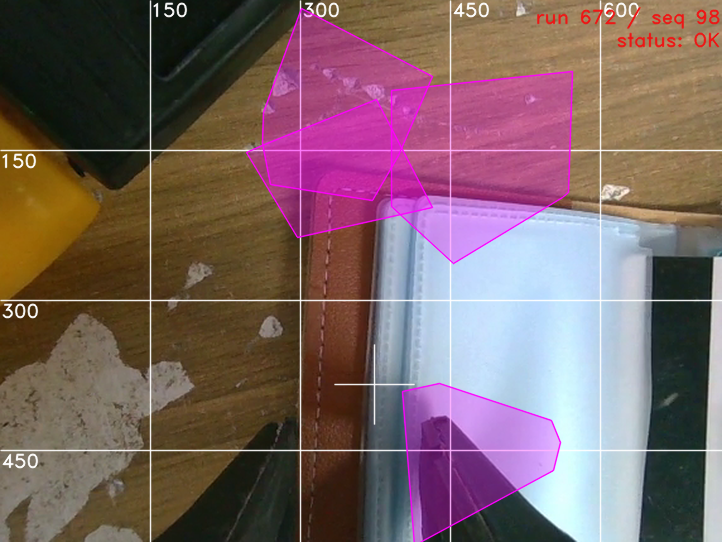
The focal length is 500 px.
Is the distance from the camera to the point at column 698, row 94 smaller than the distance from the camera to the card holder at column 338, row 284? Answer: No
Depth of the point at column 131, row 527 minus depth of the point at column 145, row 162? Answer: 2.2 centimeters
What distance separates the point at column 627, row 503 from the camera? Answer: 10.7 centimeters
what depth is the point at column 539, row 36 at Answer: 11.7 centimeters
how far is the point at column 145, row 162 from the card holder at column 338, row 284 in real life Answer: 4.3 centimeters
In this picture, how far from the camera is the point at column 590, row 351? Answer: 10.6 centimeters
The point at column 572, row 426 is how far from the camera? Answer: 10.4 centimeters
